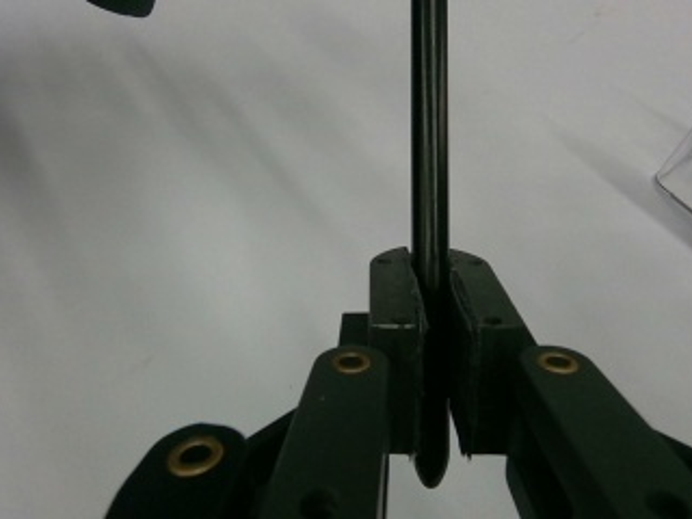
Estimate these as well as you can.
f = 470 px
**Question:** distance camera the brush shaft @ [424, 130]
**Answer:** 0.077 meters.

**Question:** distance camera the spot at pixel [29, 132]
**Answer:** 0.236 meters.

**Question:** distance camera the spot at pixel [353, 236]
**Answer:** 0.203 meters.

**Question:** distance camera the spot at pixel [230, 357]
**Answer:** 0.174 meters.

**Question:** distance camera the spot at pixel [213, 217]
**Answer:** 0.209 meters.

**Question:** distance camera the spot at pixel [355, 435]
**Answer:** 0.054 meters.

